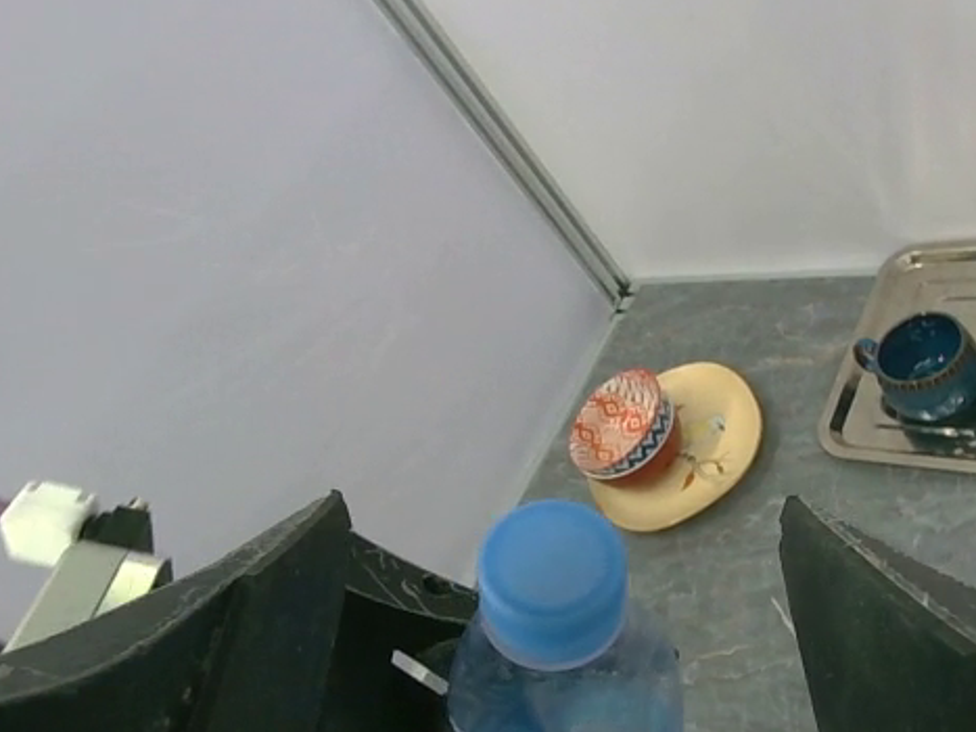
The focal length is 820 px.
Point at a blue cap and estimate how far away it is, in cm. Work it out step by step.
Position in the image: (552, 580)
Edges: (552, 500), (552, 668)
Size in pixels = 668 - 500 = 168 px
Real size ≈ 3.7 cm
Distance = focal length · real size / size in pixels = 820 · 3.7 / 168 = 18.1 cm
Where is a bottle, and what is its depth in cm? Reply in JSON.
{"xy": [567, 672], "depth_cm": 19.8}
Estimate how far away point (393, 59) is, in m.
0.877
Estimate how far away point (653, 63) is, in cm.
79.8
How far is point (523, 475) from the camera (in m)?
1.000
